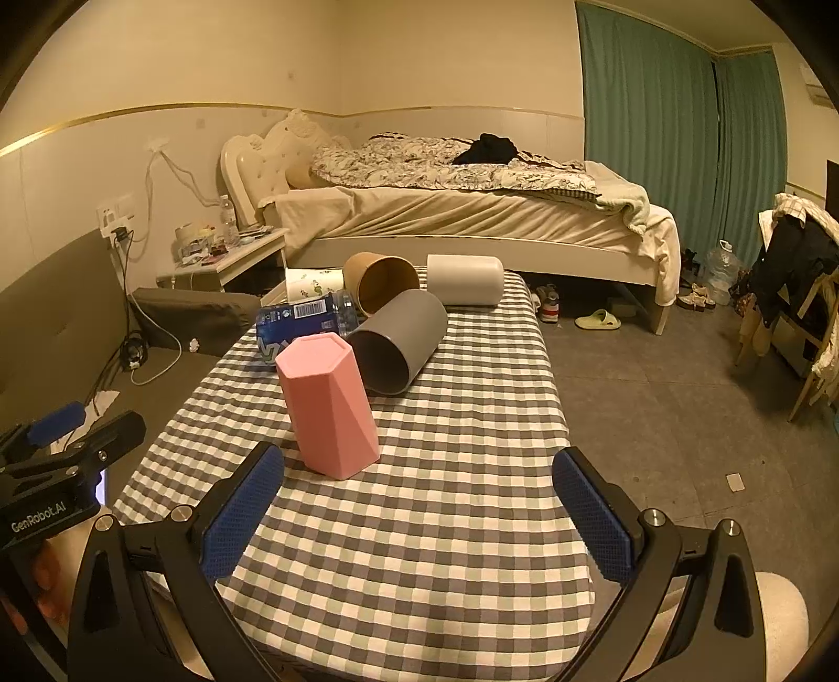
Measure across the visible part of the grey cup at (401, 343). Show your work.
True span ~ 6.5 cm
Edges: (376, 313), (422, 367)
Apparent span = sqrt((422 - 376)**2 + (367 - 313)**2) = 71 px
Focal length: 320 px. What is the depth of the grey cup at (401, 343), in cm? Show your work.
Distance = focal length * true span / apparent span = 320 * 6.5 / 71 = 29.3 cm
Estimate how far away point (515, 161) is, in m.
1.580
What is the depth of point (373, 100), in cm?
210.4
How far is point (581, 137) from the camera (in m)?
1.990
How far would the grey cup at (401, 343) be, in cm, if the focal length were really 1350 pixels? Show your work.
Distance = focal length * true span / apparent span = 1350 * 6.5 / 71 = 123.6 cm
